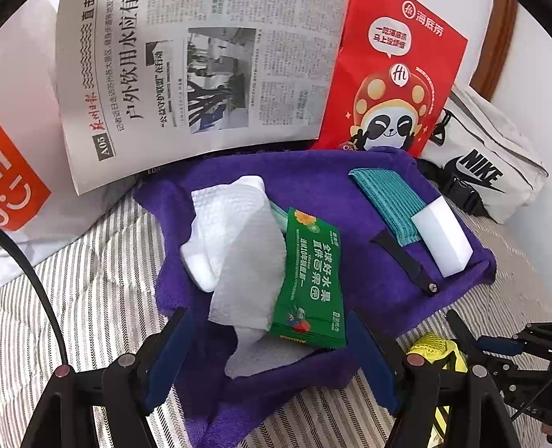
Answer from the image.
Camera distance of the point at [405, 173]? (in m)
0.317 m.
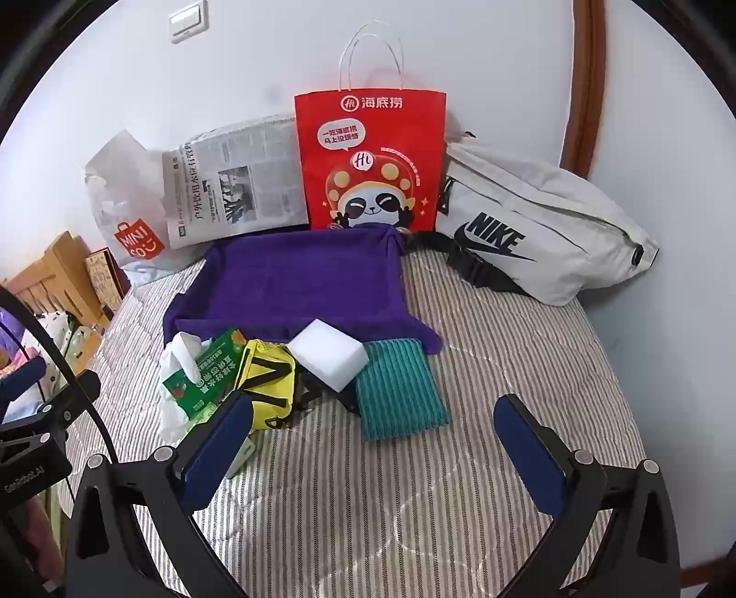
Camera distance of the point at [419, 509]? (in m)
0.217 m.
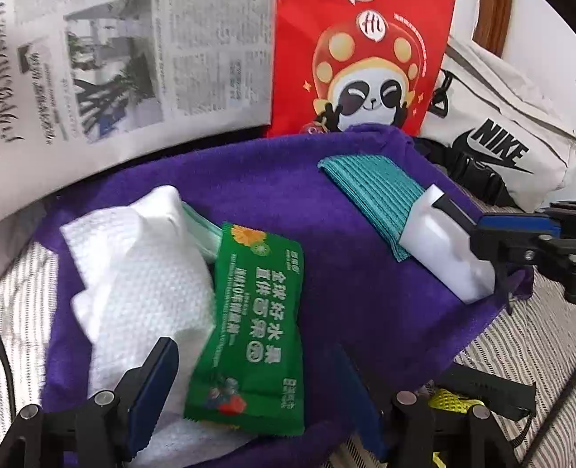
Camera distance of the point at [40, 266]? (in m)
0.153 m.
